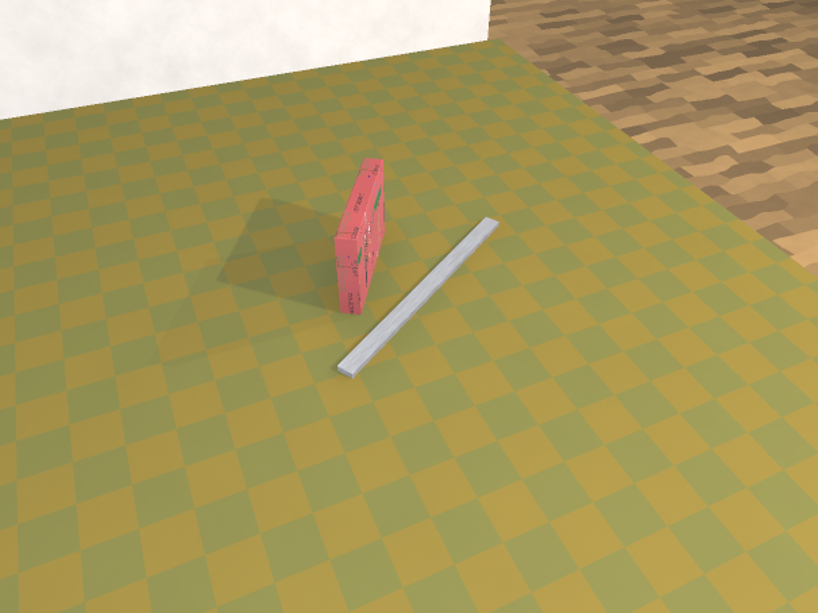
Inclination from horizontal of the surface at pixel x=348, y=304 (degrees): 90
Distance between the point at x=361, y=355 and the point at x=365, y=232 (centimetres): 9.7
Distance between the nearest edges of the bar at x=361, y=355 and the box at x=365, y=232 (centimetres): 2.1
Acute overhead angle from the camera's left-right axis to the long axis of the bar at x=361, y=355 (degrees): 56
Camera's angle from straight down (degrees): 46
